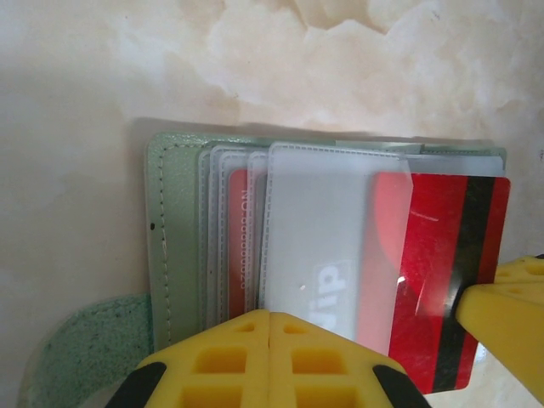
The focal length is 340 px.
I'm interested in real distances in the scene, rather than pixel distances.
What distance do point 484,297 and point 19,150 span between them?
142mm

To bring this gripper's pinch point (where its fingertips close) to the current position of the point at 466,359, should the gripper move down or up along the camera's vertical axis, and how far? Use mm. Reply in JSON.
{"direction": "down", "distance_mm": 25}

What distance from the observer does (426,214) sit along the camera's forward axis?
11.1 centimetres

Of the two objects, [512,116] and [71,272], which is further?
[512,116]

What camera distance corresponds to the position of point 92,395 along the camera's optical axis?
8.2 cm

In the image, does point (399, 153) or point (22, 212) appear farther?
point (399, 153)

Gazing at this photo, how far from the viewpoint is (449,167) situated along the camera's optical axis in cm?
12.6

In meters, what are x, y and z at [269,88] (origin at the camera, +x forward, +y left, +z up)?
(0.098, -0.001, 0.035)

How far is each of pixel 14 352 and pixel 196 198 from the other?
53mm

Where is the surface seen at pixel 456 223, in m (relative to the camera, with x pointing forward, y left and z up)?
(0.114, -0.066, -0.006)

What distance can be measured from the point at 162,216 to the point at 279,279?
3.7 cm

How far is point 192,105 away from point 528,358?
0.417ft

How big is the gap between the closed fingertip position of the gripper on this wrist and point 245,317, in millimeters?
12

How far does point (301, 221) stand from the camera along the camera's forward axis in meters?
0.096

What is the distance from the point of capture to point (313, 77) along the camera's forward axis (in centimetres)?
10.5

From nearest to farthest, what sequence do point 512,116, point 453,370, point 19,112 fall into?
point 19,112 < point 453,370 < point 512,116

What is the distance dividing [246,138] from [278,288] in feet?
0.142

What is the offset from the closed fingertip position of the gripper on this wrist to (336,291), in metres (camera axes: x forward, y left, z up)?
(0.012, -0.021, 0.007)

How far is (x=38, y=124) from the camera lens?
0.072 metres

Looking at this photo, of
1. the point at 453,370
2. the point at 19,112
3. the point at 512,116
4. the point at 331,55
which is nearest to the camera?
the point at 19,112

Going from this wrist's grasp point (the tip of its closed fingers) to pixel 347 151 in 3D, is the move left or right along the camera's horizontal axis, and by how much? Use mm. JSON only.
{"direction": "right", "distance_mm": 24}

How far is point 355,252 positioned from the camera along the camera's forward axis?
0.107 metres

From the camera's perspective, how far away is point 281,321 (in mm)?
83

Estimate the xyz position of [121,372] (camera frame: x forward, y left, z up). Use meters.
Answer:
(0.085, 0.037, -0.042)

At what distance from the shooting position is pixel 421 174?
4.25 inches

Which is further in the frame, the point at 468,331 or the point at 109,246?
the point at 468,331

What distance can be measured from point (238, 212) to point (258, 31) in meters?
0.052
